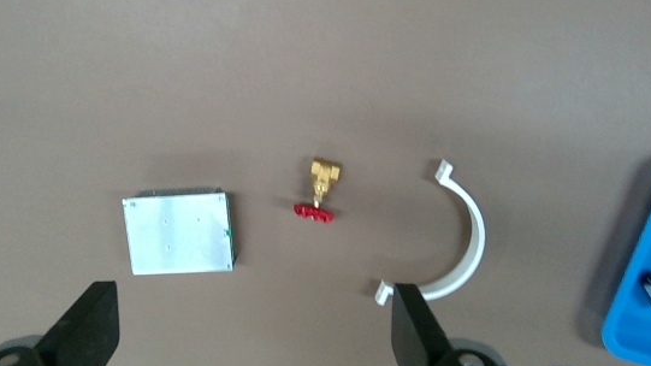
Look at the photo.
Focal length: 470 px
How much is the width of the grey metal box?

0.136 m.

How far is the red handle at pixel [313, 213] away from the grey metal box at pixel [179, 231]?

0.166 m.

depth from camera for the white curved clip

0.568 m.

